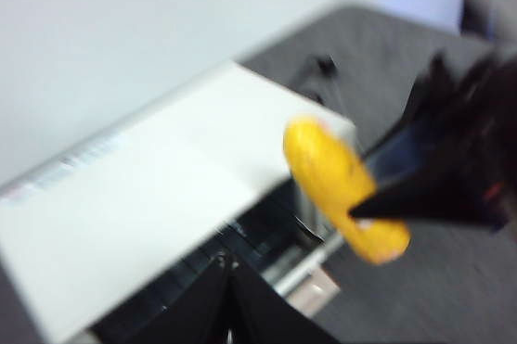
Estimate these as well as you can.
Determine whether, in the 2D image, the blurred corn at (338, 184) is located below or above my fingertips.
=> Above
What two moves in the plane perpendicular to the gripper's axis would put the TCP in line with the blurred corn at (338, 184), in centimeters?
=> Right by 7.3 centimetres / down by 3.2 centimetres
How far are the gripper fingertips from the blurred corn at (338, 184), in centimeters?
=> Roughly 18.1 centimetres
